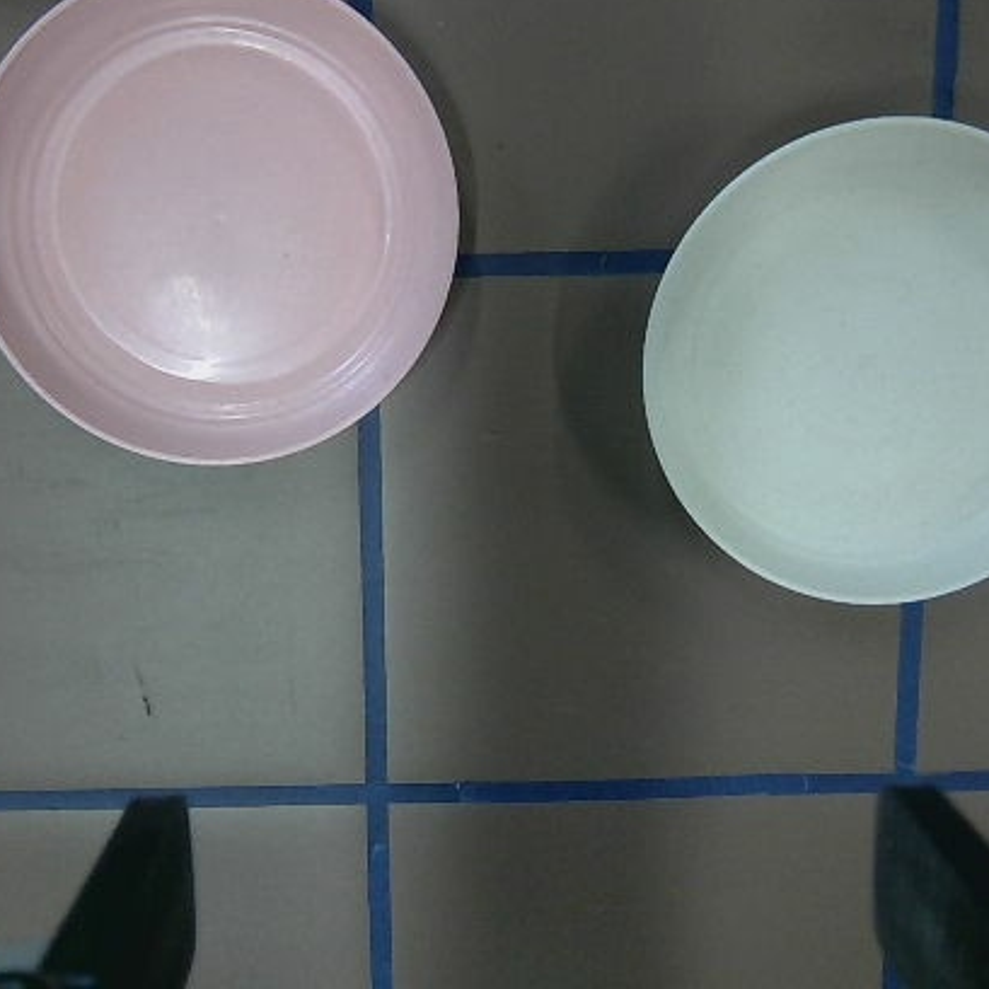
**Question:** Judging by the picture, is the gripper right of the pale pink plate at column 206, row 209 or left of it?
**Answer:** right

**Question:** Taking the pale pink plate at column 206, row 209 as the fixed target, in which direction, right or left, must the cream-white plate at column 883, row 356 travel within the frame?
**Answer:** left

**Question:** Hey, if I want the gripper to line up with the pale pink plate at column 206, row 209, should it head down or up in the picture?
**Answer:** up

